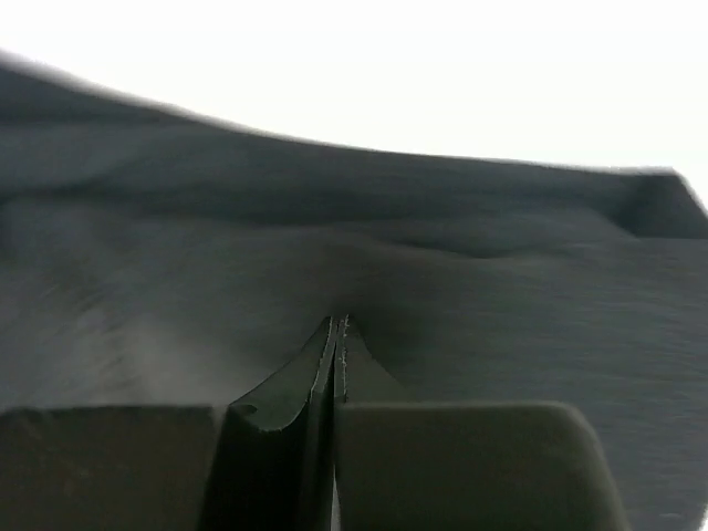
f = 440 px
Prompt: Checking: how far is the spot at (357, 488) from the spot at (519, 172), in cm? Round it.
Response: Just about 17 cm.

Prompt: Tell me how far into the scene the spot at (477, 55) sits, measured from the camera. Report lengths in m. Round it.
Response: Maybe 0.18 m.

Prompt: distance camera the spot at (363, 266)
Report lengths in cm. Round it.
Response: The spot at (363, 266) sits about 17 cm away.

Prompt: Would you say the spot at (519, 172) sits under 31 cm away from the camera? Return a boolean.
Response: true

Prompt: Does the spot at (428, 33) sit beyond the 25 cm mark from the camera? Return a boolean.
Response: false

